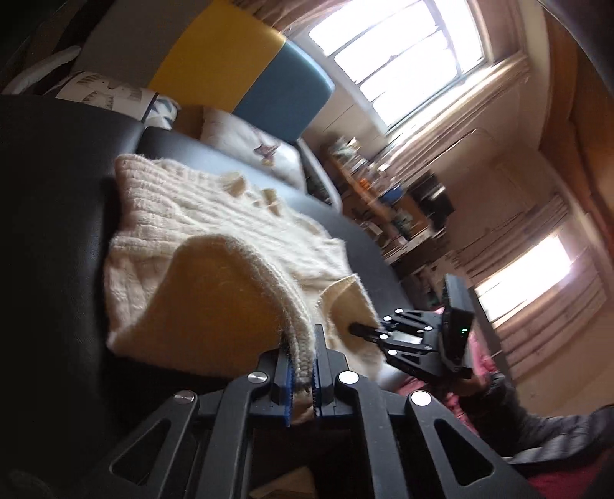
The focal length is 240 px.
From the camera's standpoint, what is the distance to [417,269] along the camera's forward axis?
286.1 cm

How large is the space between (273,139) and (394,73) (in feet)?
3.749

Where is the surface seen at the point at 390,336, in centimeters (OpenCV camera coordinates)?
(10.6, 8.3, 26.3)

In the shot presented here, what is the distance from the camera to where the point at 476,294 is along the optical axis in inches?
95.40

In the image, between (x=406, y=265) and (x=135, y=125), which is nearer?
(x=135, y=125)

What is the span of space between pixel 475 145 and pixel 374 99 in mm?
1571

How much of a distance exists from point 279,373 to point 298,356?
14 mm

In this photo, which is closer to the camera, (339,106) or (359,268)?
(359,268)

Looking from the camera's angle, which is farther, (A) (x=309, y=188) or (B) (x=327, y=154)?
(B) (x=327, y=154)

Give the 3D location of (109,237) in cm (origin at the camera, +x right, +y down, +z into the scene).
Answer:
(-19.9, -3.1, 18.2)

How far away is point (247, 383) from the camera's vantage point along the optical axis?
0.072 metres

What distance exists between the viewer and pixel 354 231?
817 mm

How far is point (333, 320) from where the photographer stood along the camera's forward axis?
0.966ft

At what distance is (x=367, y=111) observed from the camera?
1.340m

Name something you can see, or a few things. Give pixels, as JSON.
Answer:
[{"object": "sweater", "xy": [200, 238]}]

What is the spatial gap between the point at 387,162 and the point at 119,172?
1819mm

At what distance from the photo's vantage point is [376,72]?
110.2 cm

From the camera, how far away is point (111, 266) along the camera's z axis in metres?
0.150
